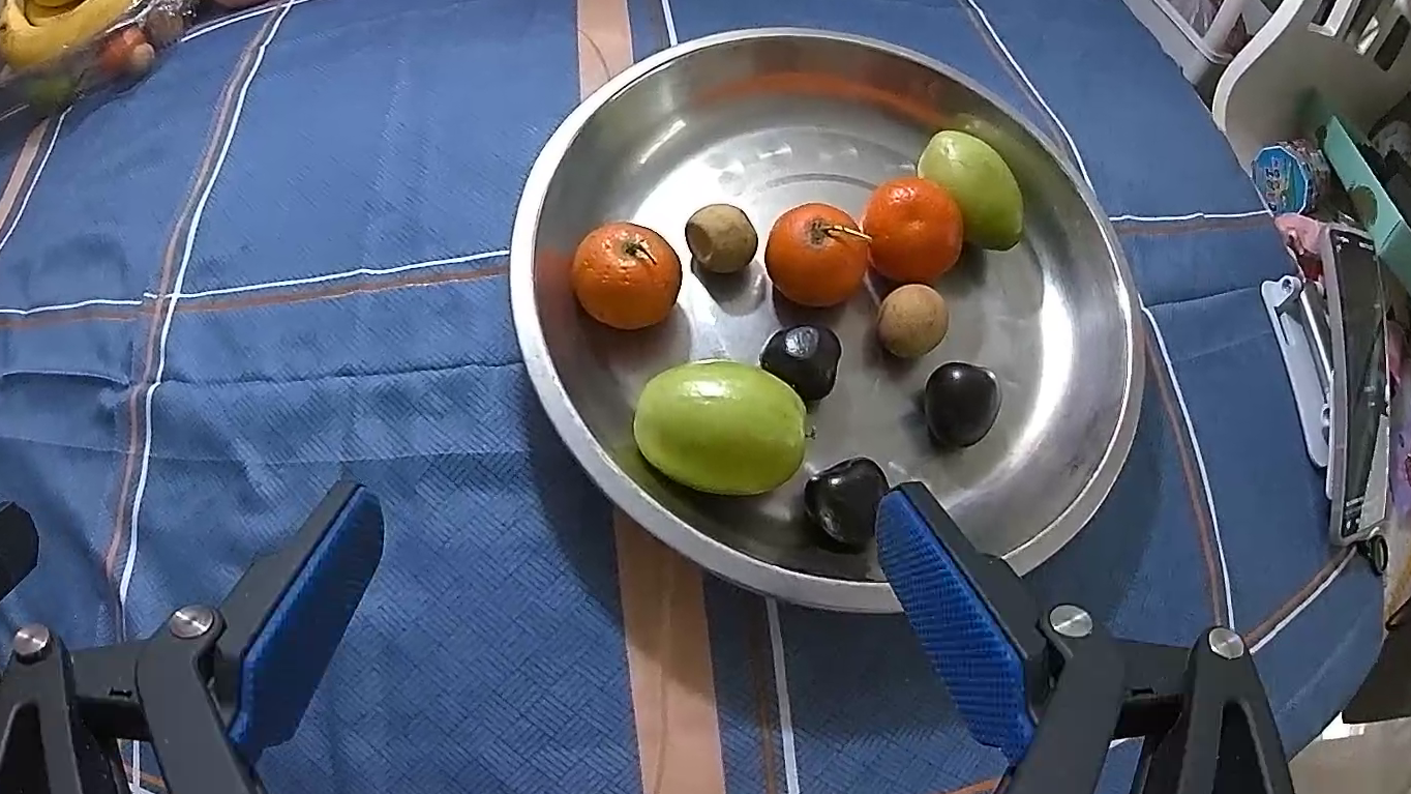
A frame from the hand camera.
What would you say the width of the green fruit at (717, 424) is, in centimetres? Probably around 4.9 centimetres.
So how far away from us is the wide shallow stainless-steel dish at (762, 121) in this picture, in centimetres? I'd estimate 26.4 centimetres.
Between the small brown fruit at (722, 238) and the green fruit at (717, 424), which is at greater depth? That would be the small brown fruit.
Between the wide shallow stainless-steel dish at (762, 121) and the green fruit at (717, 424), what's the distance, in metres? That's roughly 0.151 metres.
